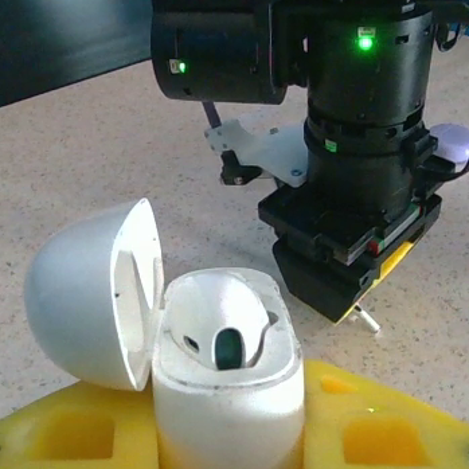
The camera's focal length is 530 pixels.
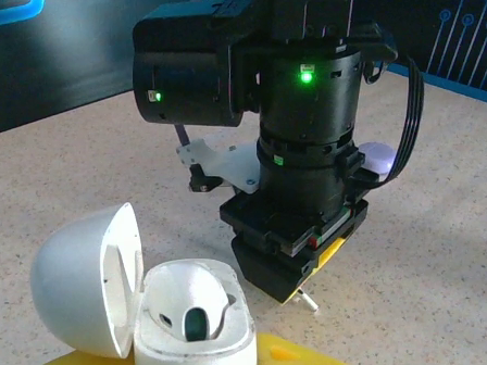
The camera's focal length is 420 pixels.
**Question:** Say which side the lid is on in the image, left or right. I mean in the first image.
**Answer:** left

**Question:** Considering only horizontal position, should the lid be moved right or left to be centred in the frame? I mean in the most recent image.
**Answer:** right

